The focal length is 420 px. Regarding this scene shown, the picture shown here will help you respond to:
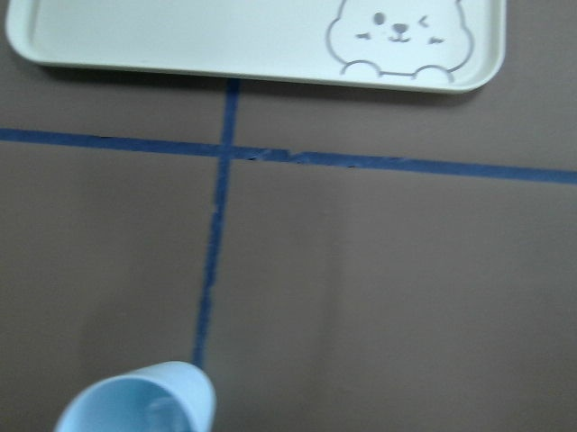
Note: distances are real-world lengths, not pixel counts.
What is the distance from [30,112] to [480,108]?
0.35m

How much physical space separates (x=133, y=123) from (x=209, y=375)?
197mm

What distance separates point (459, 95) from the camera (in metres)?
0.32

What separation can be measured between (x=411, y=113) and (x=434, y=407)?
8.44 inches

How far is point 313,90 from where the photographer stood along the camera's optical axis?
0.32 meters

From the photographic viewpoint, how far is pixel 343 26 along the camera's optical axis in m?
0.33

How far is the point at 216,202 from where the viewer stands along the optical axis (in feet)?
1.03

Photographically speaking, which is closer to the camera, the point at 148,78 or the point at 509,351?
the point at 509,351

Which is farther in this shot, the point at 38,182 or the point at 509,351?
the point at 38,182

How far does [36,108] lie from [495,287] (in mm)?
373

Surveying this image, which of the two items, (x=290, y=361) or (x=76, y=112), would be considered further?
(x=76, y=112)

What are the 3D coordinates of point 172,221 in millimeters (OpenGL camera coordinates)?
(-87, -5, -312)

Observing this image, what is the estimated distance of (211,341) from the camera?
300 mm

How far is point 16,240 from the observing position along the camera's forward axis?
31.2 cm

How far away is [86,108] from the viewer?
323mm

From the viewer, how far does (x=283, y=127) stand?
1.046 ft

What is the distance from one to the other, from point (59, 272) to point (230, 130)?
16.5cm

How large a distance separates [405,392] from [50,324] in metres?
0.26

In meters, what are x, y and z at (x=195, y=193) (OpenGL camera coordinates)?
(-0.071, 0.016, -0.314)

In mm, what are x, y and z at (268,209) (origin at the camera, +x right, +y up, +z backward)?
(-16, 4, -311)

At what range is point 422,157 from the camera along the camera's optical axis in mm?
314
